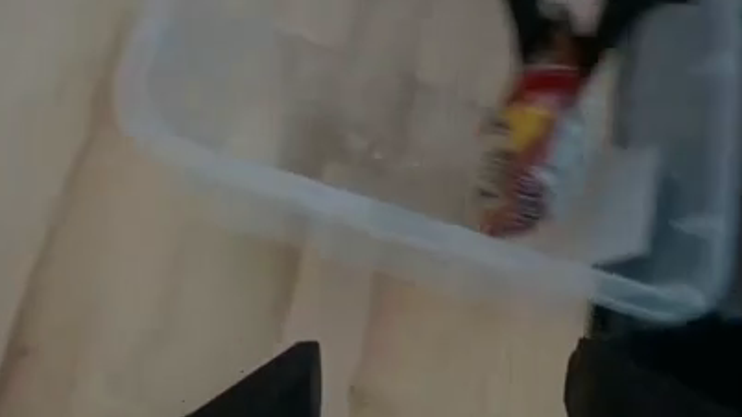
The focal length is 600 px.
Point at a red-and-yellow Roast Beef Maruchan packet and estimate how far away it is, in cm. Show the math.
Pixel: (521, 178)
Opposite edges: (488, 140), (550, 155)
Size in pixels = √((550 - 488)² + (155 - 140)²) = 64 px
True size ≈ 3.1 cm
Distance = focal length · true size / size in pixels = 600 · 3.1 / 64 = 29.1 cm
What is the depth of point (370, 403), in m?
0.361
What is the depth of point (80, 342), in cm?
32.1
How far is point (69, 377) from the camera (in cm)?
31.6
